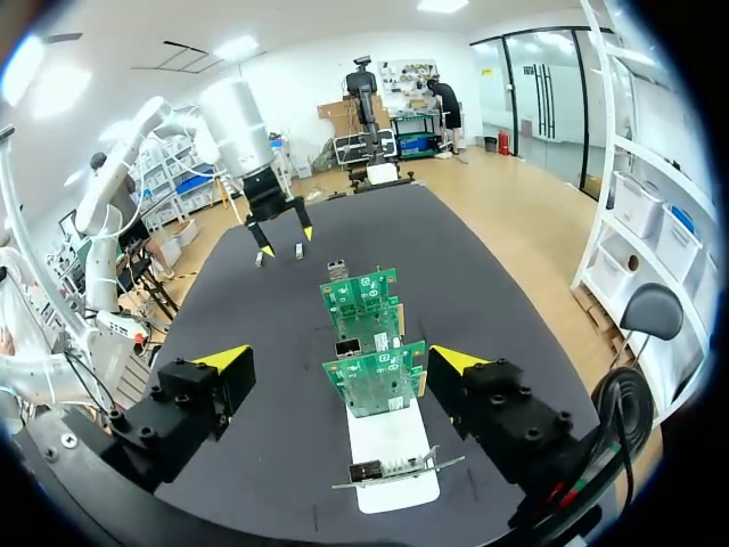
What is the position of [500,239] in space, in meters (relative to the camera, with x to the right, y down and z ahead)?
(1.156, -0.202, 1.578)

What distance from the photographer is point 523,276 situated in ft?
4.092

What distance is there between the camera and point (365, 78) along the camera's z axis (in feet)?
5.864

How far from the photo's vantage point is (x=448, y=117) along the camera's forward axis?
10.327 ft

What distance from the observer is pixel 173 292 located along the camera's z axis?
1968 millimetres

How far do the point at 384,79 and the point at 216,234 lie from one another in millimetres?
3556

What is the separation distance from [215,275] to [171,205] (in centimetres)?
442.7

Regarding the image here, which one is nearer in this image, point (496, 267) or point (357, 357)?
point (357, 357)

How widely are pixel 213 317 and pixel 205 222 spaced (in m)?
3.688

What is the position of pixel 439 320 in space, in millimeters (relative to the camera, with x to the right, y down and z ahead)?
(125, 77, 316)

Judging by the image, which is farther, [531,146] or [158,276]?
[531,146]

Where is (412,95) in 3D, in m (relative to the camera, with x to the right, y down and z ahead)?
(1.080, -2.929, 3.254)

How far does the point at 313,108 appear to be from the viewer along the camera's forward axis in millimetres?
3214

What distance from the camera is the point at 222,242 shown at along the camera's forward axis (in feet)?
2.288

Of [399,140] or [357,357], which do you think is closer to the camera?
[357,357]

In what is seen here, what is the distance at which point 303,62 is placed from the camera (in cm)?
269.0

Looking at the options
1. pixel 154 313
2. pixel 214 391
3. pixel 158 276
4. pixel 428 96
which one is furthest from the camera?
pixel 428 96

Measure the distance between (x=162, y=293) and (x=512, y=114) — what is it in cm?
522.8

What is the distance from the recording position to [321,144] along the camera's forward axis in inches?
139.97

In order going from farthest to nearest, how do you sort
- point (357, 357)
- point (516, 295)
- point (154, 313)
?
1. point (154, 313)
2. point (516, 295)
3. point (357, 357)

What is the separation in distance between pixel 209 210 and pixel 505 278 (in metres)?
4.726

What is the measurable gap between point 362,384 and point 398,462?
0.391 feet

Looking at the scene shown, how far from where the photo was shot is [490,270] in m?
0.365
